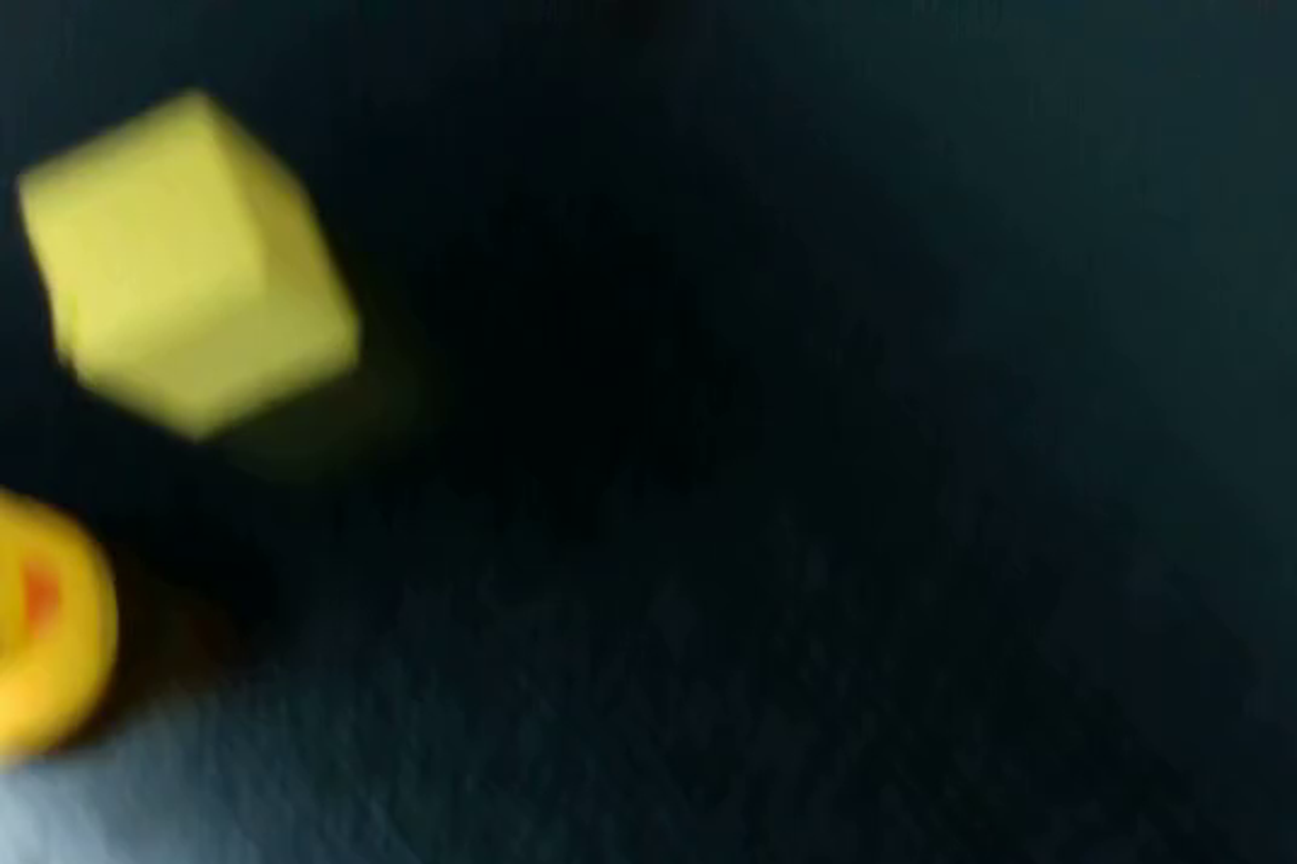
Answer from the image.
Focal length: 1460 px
Operator: From this photo, how wide is the yellow cube?
a: 0.09 meters
b: 0.07 meters
c: 0.05 meters
d: 0.13 meters
Robot: c
